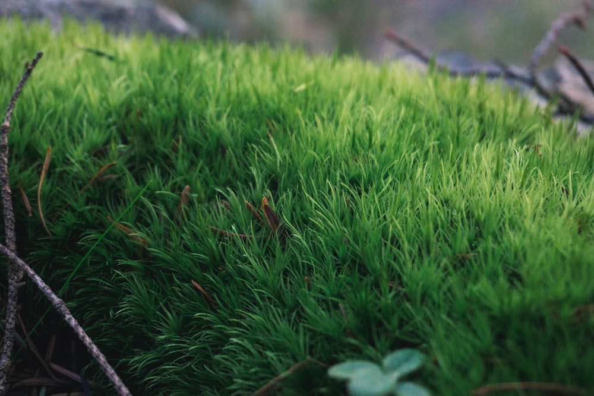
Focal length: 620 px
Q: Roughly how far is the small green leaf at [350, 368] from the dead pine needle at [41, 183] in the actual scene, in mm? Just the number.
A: 125
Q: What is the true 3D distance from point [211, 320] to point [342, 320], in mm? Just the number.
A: 41
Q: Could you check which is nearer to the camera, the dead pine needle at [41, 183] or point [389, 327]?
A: point [389, 327]
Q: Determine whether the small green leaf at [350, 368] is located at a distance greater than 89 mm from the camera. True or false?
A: True
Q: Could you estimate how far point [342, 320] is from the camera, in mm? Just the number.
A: 166
